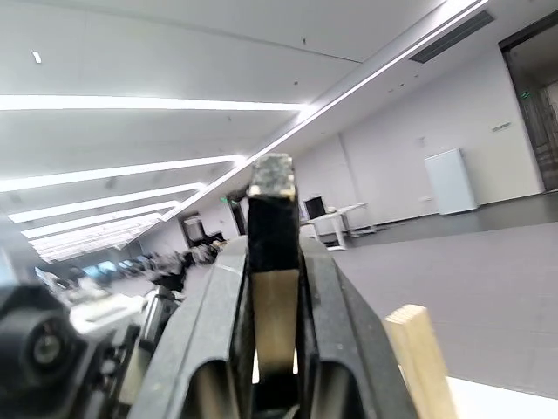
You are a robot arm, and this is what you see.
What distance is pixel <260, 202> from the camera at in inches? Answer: 2.5 inches
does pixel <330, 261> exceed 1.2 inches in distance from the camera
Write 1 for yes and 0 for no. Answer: 1
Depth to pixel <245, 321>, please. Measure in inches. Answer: 2.5 inches
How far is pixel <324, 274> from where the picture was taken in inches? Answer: 2.7 inches
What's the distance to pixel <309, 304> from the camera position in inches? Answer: 2.5 inches
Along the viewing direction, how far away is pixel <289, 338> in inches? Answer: 3.1 inches
